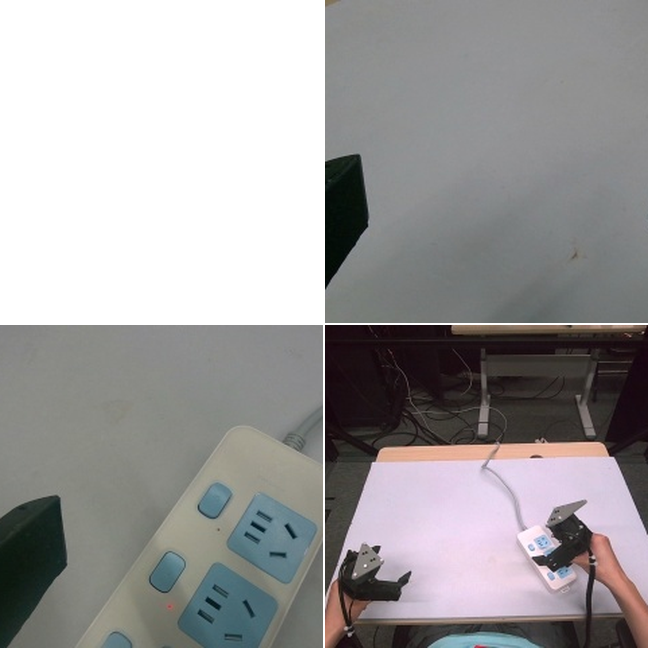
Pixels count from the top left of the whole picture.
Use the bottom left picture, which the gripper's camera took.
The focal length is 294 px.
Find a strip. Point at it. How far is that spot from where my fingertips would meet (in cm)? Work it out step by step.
Where the fingertips would meet: pixel (203, 503), depth ≈ 11.2 cm
Strip: pixel (218, 554), depth ≈ 13.8 cm
Ahead = object depth - fingertip depth = 13.8 - 11.2 = 2.6 cm
Right of the fingertips ≈ 0.9 cm
Down from the fingertips ≈ 2.6 cm
Straight-line distance = √(ahead² + right² + down²) = √(2.6² + 0.9² + 2.6²) = 3.8 cm
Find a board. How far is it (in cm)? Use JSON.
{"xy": [250, 464], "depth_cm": 15.5}
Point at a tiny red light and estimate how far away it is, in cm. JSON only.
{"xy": [168, 607], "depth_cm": 13.0}
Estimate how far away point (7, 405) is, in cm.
20.8
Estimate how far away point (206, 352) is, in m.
0.22
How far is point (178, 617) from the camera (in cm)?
12.9
